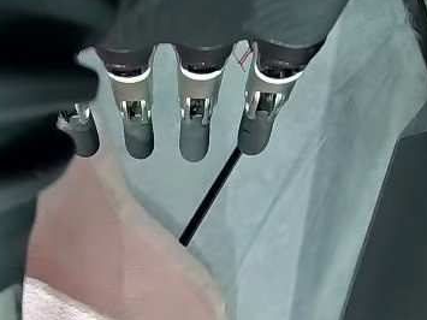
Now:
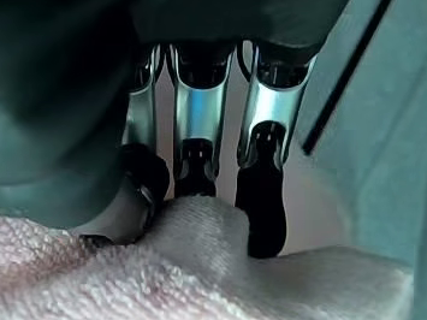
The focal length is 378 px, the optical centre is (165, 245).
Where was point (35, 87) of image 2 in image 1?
on the gripper
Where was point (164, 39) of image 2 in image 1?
on the gripper
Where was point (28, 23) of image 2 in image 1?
on the gripper
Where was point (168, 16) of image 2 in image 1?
on the gripper
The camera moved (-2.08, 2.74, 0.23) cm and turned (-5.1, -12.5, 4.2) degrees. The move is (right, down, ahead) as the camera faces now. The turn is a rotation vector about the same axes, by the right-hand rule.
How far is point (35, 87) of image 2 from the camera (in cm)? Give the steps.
In image 1: it moves with the camera, so can't triangulate
Depth ≈ 5.1 cm
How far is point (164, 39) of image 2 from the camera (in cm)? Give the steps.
In image 1: it moves with the camera, so can't triangulate
Depth ≈ 8.9 cm
